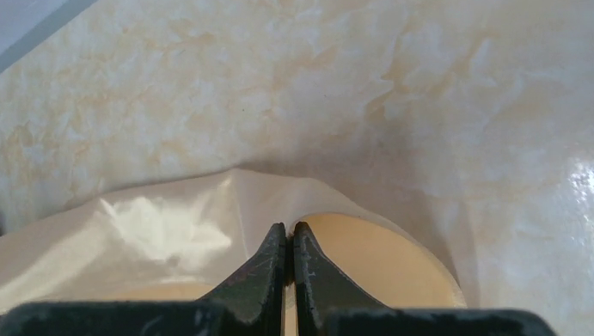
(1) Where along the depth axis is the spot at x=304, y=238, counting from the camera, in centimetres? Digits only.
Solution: 12
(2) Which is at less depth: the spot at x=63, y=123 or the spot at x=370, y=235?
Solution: spot at x=370, y=235
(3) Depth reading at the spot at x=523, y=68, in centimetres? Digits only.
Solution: 20
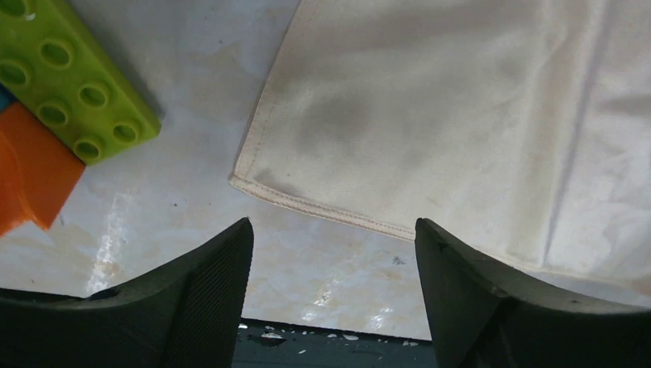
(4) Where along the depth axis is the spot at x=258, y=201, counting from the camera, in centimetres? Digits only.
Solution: 19
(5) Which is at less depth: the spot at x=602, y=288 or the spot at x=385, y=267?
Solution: spot at x=385, y=267
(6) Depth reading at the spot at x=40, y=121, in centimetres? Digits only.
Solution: 13
